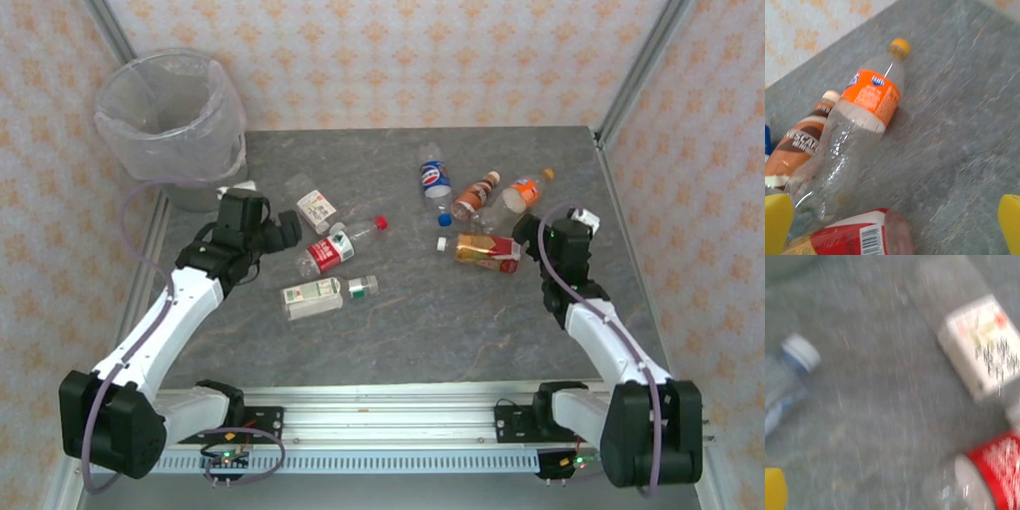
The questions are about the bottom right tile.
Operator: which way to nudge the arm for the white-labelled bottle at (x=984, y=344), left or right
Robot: Right
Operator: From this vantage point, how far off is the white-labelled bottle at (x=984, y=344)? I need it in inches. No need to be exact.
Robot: 10 in
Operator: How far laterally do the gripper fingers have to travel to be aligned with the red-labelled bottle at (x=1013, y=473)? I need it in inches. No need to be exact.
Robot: Right 3 in
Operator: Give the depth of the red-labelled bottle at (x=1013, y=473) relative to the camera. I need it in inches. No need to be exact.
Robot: 8 in
